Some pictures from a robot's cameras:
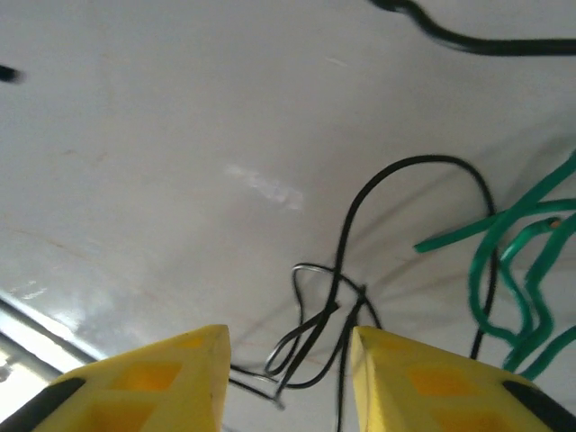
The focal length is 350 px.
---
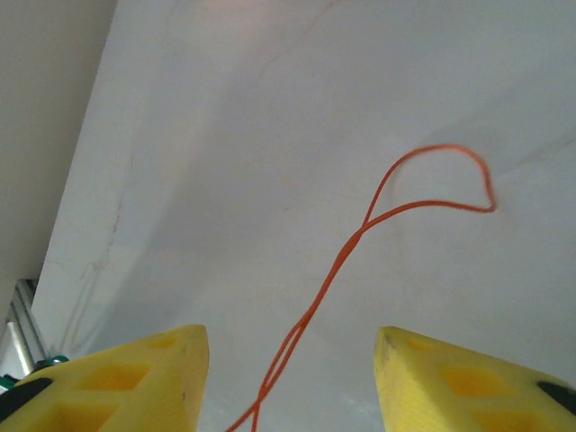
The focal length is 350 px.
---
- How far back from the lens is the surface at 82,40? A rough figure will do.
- 549 mm.
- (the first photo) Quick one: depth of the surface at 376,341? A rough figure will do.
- 82 mm.
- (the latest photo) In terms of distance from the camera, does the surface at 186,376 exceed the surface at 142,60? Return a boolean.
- False
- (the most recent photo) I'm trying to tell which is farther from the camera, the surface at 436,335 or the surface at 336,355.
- The surface at 336,355.
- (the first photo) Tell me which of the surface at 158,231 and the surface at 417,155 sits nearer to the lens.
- The surface at 417,155.
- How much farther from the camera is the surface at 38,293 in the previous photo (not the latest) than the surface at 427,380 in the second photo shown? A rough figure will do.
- 124 mm.
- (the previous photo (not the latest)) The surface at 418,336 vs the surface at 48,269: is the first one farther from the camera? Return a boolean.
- False
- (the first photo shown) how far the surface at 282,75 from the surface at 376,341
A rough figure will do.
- 75 mm.
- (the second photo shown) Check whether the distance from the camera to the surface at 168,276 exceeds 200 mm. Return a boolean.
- True
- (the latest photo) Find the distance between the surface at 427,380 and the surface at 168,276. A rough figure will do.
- 254 mm.
